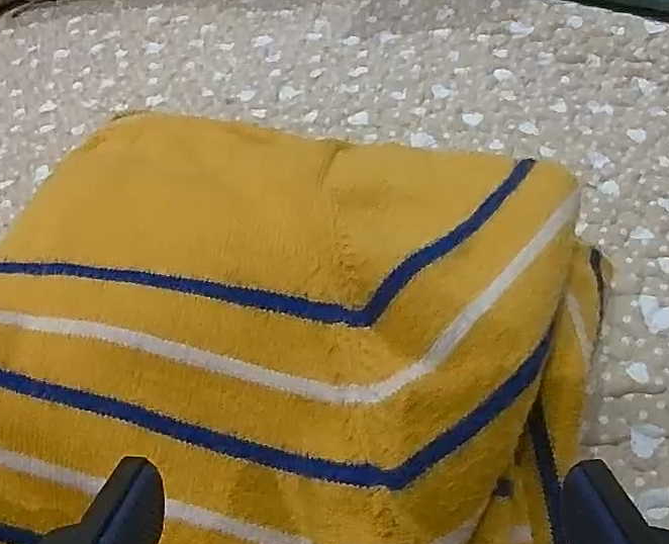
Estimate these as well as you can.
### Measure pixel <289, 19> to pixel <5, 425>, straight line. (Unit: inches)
About 16 inches apart.

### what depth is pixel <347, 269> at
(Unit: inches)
Around 7 inches.

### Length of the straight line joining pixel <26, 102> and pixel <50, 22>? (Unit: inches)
Approximately 7 inches.

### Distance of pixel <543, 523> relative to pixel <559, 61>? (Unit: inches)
Close to 13 inches.

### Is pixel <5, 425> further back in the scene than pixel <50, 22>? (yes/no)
no

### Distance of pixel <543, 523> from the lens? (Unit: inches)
I'd say 6 inches.

